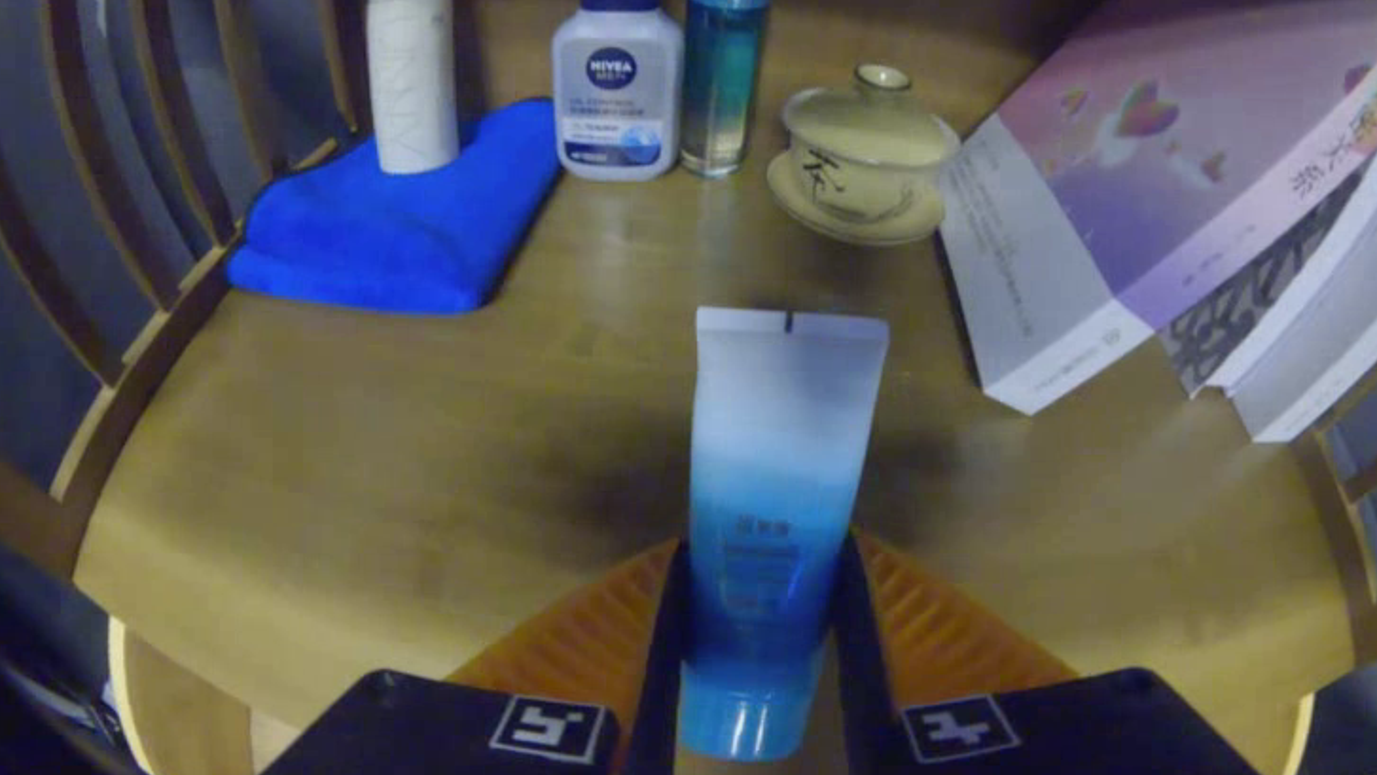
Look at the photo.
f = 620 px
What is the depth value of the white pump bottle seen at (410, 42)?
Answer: 22.6 cm
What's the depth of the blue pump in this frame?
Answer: 25.4 cm
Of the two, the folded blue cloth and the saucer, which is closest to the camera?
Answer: the folded blue cloth
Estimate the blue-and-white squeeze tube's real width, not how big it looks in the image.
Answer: 3.1 cm
